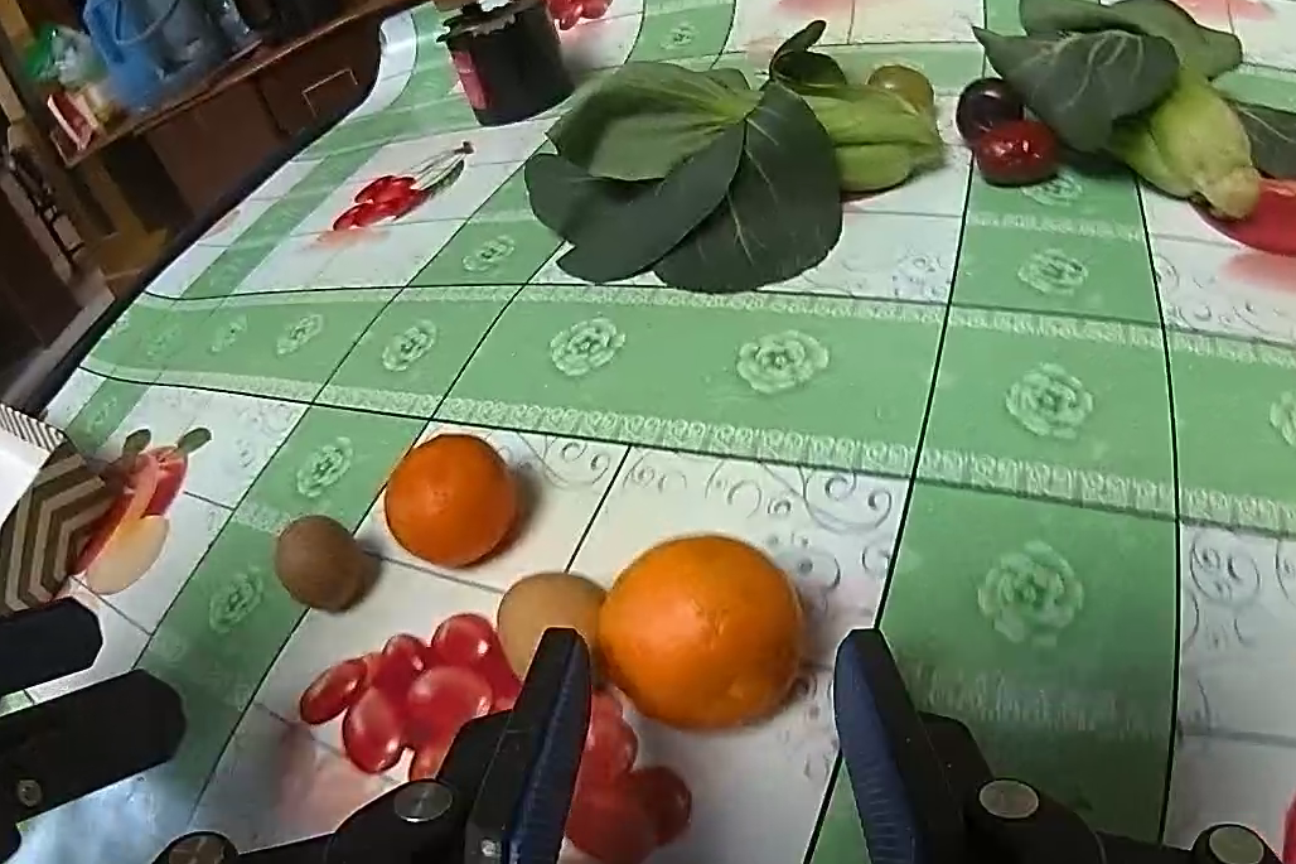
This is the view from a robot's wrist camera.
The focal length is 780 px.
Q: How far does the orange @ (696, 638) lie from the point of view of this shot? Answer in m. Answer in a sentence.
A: The distance from the camera to the orange @ (696, 638) is 0.118 m.
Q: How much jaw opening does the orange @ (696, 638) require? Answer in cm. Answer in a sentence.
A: To grasp the orange @ (696, 638), the gripper must open about 3.3 cm.
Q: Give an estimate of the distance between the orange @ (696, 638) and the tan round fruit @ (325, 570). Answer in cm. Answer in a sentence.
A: As the crow flies, the orange @ (696, 638) to the tan round fruit @ (325, 570) is 9.9 cm.
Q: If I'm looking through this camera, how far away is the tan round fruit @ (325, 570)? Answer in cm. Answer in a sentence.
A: The distance between the lens and the tan round fruit @ (325, 570) is 16.6 cm.
